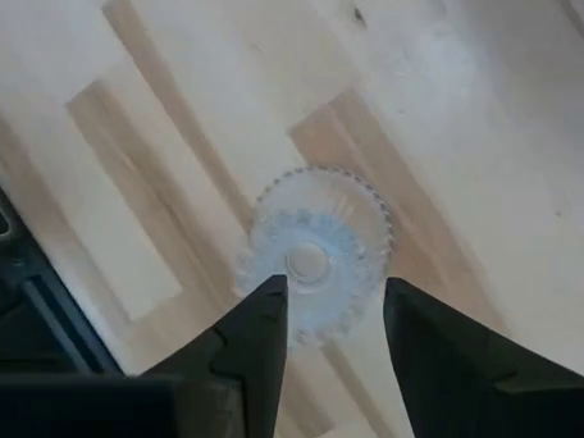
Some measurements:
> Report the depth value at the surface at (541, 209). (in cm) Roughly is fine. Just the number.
18
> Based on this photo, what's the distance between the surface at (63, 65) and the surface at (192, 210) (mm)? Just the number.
96
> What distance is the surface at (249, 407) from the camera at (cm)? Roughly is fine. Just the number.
6
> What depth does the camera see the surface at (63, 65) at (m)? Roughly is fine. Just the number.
0.21
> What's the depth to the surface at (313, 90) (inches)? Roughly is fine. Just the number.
7
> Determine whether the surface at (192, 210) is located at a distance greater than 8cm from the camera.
Yes.
